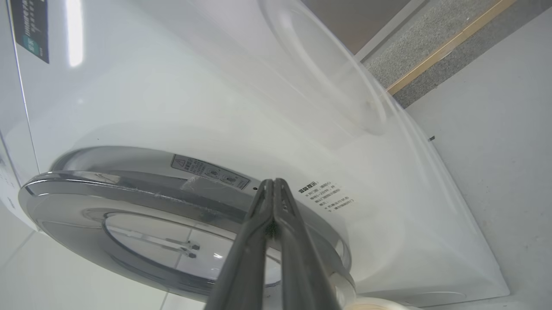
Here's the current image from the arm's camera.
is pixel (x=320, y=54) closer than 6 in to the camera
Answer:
No
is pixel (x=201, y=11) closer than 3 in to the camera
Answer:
No
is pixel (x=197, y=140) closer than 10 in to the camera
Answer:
Yes
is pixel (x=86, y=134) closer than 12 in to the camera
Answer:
Yes
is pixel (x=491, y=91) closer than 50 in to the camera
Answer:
Yes
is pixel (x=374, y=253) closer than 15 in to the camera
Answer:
Yes
